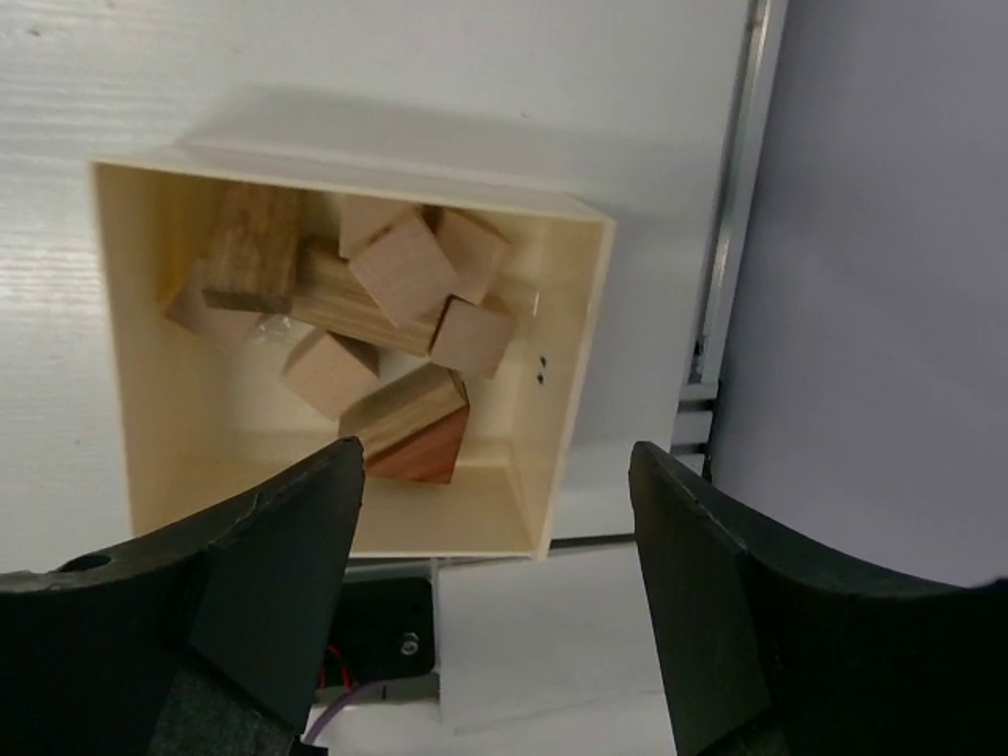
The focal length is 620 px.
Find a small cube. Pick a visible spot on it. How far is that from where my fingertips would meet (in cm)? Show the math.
Where the fingertips would meet: at (494, 451), depth ≈ 14.9 cm
Small cube: at (331, 370), depth ≈ 26.3 cm
Forward = object depth − fingertip depth = 26.3 − 14.9 = 11.4 cm
Right of the fingertips ≈ -7.3 cm
Down from the fingertips ≈ -2.0 cm
Straight-line distance = √(forward² + right² + down²) = √(11.4² + (-7.3)² + (-2.0)²) = 13.7 cm
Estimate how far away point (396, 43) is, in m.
0.244
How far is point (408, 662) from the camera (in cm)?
37.3
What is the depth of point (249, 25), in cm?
23.3
